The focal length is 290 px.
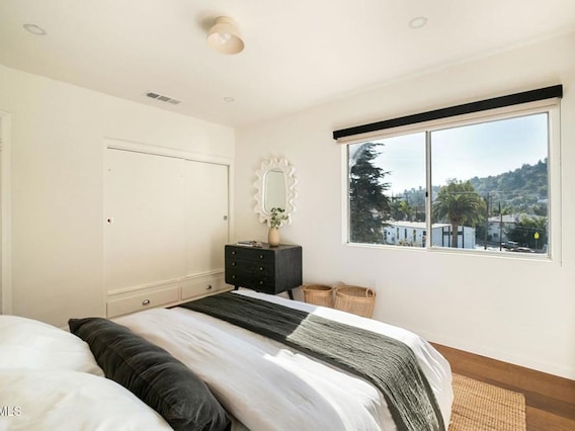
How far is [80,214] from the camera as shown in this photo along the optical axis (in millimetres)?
3002

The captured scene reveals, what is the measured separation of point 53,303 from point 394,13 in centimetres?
373

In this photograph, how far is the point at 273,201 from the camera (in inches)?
153

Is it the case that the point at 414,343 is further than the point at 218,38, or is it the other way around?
the point at 218,38

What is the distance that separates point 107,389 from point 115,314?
284 centimetres

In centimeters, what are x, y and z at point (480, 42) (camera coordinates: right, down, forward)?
(148, -132, 213)

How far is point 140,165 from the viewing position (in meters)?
3.45

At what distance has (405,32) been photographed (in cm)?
203

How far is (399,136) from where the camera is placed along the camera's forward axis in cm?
286

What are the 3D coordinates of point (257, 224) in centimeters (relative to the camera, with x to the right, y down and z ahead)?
(-41, 12, 407)

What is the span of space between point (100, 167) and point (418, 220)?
3.32 meters

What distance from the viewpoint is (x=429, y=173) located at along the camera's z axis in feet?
8.88

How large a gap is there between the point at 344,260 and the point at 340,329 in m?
1.67

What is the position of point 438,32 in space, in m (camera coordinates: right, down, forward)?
(1.09, -1.32, 2.02)

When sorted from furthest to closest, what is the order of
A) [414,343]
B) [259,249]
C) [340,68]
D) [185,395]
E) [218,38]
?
[259,249]
[340,68]
[218,38]
[414,343]
[185,395]

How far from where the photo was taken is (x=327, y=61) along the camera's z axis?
2421mm

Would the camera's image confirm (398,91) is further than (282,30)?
Yes

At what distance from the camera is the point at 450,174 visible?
2.59 meters

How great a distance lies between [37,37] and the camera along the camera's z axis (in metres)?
2.18

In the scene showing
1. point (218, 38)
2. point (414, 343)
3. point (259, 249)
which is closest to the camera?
point (414, 343)

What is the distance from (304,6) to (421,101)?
1476 millimetres

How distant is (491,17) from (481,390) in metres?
2.52

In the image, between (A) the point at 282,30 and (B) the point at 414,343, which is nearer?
(B) the point at 414,343
